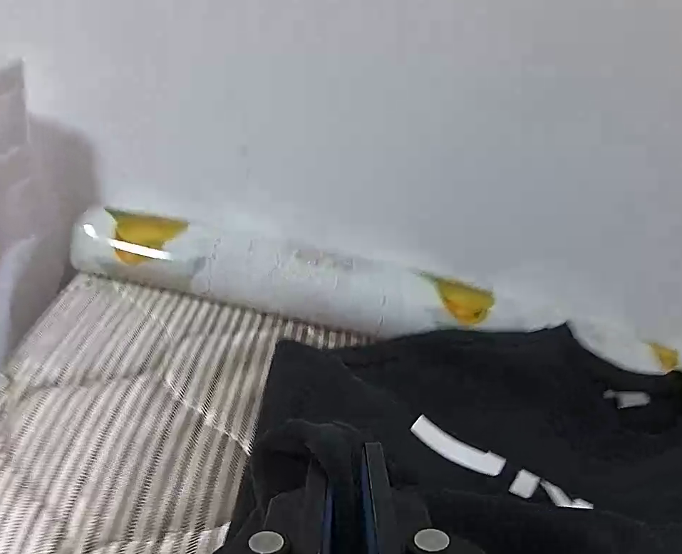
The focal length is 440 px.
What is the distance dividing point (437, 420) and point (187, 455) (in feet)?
0.461

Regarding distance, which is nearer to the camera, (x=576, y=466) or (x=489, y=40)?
(x=576, y=466)

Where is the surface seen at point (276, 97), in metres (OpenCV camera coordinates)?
(-0.047, -0.134, 0.302)

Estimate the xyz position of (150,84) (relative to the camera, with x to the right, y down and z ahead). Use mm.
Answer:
(-146, -155, 293)

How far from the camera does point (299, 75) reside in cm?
29.4

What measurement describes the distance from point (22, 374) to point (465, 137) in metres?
0.345

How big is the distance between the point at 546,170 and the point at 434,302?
0.476 feet

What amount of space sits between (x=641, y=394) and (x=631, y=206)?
0.546 feet

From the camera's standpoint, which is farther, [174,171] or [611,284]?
[611,284]

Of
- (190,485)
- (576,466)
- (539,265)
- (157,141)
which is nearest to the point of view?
(190,485)

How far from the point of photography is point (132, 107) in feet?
0.987

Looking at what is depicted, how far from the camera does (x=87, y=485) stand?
0.165 meters

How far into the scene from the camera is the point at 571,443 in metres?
0.248

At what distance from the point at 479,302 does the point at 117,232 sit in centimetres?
28.1

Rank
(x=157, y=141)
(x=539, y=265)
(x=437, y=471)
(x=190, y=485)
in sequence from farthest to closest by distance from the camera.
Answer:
(x=539, y=265) > (x=157, y=141) > (x=437, y=471) > (x=190, y=485)

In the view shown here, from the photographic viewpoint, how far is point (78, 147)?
312 millimetres

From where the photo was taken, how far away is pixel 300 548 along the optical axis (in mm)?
69

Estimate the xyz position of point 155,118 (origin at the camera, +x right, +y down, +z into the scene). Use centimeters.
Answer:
(-14.4, -12.9, 30.6)

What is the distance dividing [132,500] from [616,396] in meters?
0.348

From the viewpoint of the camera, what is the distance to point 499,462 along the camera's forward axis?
0.724 ft

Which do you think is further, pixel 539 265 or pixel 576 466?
pixel 539 265

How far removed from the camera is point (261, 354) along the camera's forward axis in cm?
27.6

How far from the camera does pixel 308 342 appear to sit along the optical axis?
0.299 m
